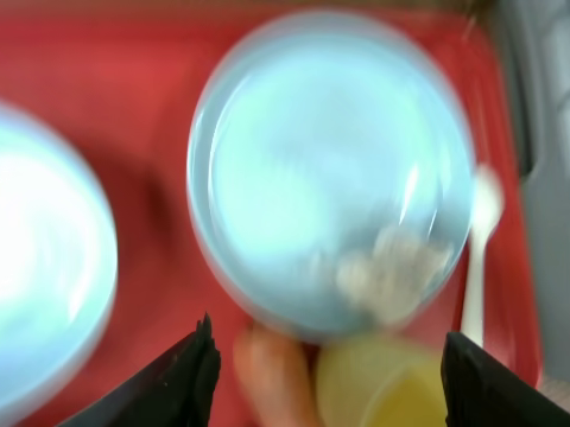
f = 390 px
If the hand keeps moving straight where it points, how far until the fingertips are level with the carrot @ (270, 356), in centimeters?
Roughly 6.9 centimeters ahead of the tips.
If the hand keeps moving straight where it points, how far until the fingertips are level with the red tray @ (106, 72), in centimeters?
Roughly 13.6 centimeters ahead of the tips.
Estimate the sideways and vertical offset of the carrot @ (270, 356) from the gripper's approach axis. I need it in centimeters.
It's 2.9 centimeters left and 7.5 centimeters down.
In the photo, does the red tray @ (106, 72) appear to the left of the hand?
yes
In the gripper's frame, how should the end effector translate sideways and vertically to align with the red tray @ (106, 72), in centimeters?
Go 11.4 centimeters left and 5.1 centimeters up.
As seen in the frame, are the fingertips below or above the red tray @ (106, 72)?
The fingertips appear below the red tray @ (106, 72) in the frame.
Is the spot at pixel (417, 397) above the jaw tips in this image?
No.
